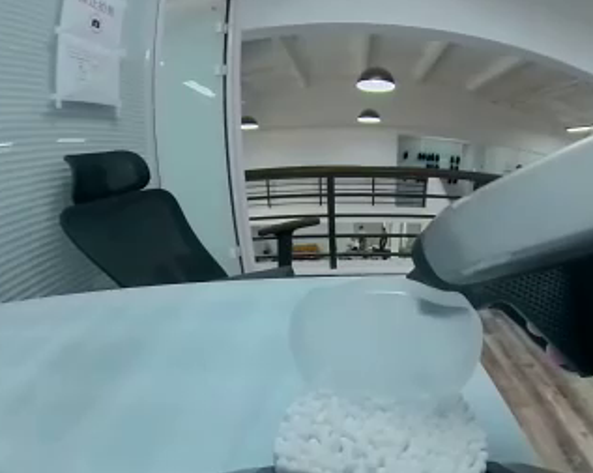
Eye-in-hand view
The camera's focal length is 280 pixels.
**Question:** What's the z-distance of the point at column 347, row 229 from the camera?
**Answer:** 3.06 meters

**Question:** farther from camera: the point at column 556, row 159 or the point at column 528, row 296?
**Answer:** the point at column 528, row 296

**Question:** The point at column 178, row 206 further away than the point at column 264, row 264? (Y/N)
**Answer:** N

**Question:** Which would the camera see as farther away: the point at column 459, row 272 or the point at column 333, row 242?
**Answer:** the point at column 333, row 242

